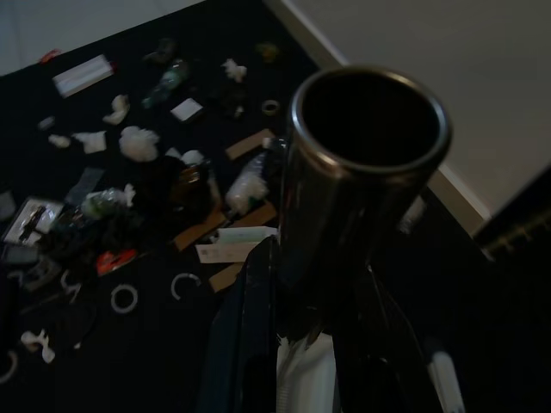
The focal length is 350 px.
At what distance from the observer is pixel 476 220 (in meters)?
0.717

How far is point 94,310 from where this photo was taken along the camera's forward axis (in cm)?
76.5

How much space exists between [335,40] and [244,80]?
291 mm

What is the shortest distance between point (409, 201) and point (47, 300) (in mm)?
934

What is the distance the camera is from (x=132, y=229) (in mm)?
813

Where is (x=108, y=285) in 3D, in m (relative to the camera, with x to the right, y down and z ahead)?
(-0.385, 0.183, 0.791)

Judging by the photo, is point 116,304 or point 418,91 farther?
point 116,304

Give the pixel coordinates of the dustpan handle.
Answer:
[345, 198]

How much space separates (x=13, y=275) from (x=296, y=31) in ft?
3.387

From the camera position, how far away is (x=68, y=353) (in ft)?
2.401

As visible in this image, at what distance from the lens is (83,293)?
78.5cm

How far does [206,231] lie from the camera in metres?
0.810

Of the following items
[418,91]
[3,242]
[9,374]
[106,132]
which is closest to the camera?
[418,91]

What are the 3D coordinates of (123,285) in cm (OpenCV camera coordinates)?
(-34.9, 18.1, 78.6)

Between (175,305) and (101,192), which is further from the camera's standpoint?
(101,192)

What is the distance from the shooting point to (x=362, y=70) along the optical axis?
6.5 centimetres

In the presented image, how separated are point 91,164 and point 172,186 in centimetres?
34.4

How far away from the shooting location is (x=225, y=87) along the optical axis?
3.433ft
